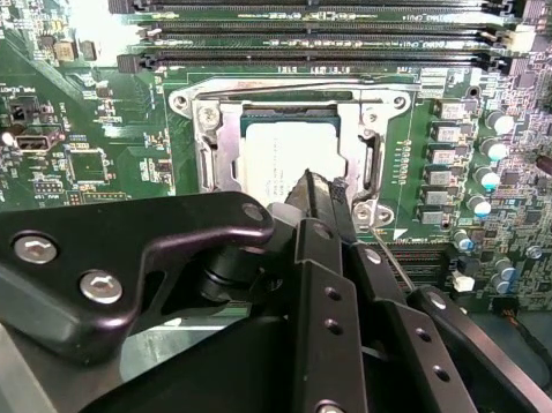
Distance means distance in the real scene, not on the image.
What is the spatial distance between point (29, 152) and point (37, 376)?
0.169m

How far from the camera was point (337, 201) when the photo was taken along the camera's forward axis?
14.9 centimetres

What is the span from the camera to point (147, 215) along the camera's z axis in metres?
0.093

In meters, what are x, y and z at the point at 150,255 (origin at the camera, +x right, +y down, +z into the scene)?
(-0.023, 0.009, 0.086)

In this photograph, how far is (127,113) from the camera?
0.200 metres

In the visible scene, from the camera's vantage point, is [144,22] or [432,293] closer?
[432,293]

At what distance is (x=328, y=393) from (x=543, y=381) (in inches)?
7.55

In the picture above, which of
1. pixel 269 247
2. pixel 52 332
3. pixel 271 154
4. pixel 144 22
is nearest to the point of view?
pixel 52 332

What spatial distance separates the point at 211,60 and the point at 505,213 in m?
0.158

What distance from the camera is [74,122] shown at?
202 mm

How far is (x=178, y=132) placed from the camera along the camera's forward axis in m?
0.204

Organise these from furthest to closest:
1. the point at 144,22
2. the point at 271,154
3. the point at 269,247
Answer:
the point at 271,154, the point at 144,22, the point at 269,247

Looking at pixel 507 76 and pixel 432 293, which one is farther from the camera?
pixel 507 76

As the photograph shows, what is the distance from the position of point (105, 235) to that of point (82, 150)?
0.461 ft

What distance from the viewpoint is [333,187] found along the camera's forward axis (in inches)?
6.22

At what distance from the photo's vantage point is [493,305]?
25.1cm

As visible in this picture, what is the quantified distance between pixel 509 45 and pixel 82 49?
6.58 inches

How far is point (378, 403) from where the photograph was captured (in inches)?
3.04

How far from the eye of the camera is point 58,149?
0.208 meters

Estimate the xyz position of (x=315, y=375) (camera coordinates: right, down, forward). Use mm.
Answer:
(6, 26, 69)

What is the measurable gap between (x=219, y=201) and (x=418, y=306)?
0.179 ft

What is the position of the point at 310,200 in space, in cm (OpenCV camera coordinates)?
(1.1, -0.2, 14.5)

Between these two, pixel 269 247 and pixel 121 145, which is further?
pixel 121 145
